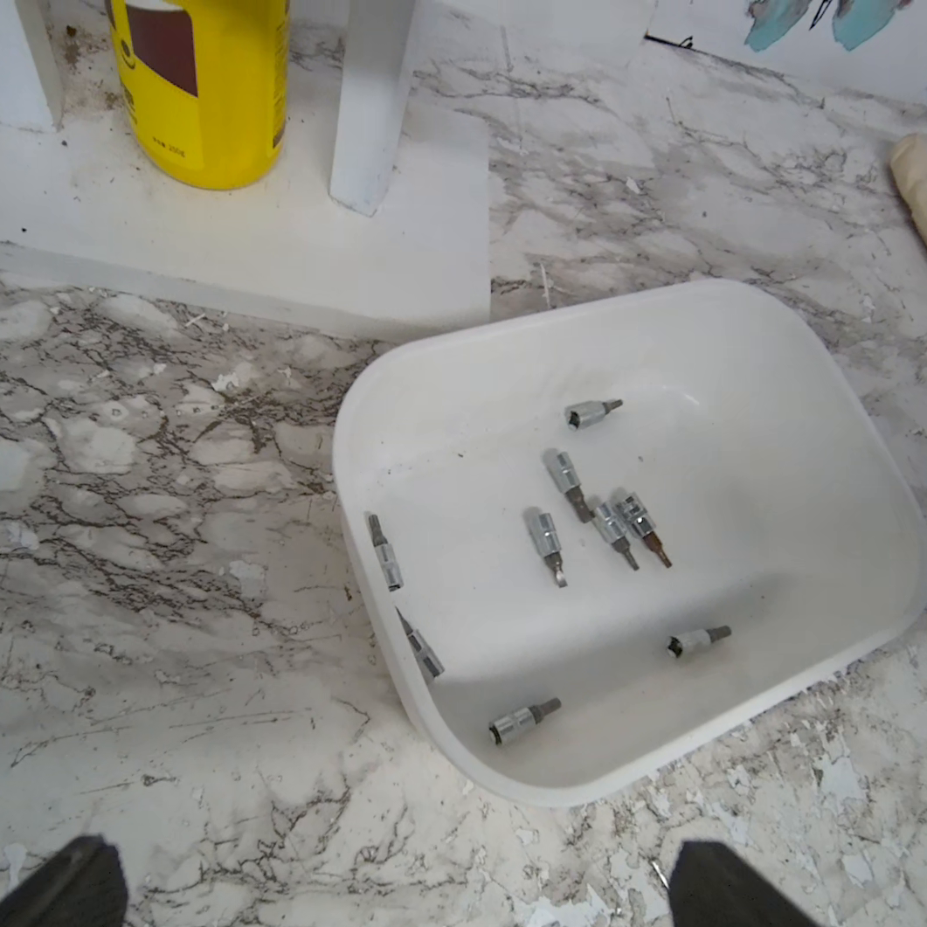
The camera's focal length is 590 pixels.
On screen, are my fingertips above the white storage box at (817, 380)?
No.
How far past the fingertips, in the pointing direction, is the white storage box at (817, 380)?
Along where the gripper points, the separation between its tips and the white storage box at (817, 380) is 0.220 meters.
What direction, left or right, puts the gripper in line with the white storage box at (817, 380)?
Aligning the TCP with the white storage box at (817, 380) requires a shift to the right.
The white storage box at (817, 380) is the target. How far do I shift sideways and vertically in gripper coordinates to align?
The alignment correction needed for the white storage box at (817, 380) in the gripper's frame is 0.203 meters right and 0.023 meters up.
